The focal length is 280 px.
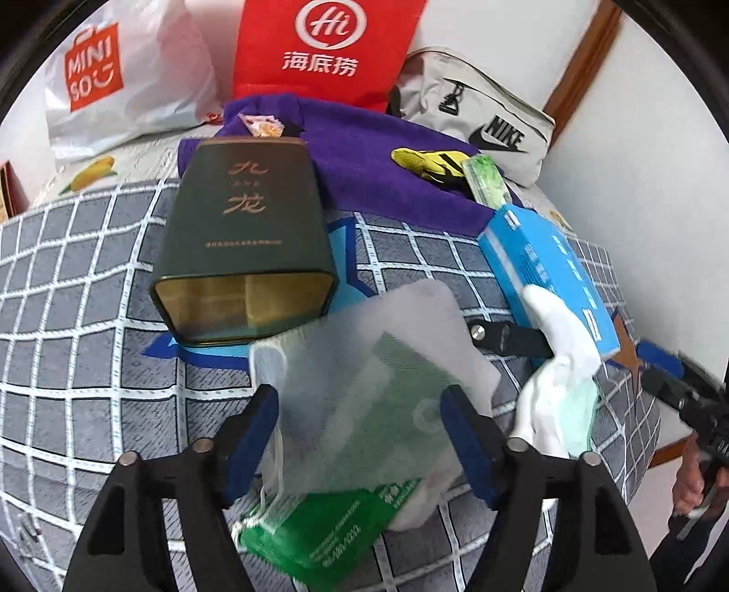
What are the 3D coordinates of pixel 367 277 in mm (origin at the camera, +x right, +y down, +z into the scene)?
(6, -27, 191)

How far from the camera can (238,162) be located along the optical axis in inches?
5.01

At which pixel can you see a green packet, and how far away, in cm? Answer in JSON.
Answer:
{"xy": [325, 534], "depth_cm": 9.2}

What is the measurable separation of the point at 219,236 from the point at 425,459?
0.430 feet

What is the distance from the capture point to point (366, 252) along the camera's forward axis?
0.201 metres

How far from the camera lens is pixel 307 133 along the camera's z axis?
0.930 feet

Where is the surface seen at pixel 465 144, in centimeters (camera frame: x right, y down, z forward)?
(16.3, -26.6, 35.0)

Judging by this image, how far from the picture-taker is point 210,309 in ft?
0.360

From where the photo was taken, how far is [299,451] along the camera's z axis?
0.362ft

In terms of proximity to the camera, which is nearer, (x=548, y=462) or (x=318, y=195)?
(x=548, y=462)

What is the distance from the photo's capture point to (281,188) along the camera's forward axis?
0.124m

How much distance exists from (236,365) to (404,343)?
0.088m

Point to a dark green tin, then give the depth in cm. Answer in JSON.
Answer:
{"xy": [246, 237], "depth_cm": 10.3}

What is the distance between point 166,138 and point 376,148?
268 mm

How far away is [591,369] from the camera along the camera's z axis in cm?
14.0

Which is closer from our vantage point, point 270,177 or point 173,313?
point 173,313

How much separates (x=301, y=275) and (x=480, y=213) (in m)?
0.204

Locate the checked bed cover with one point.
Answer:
(91, 319)

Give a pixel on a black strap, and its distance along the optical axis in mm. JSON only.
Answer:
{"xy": [510, 339], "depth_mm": 184}

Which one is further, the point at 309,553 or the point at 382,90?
the point at 382,90

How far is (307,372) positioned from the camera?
127 mm
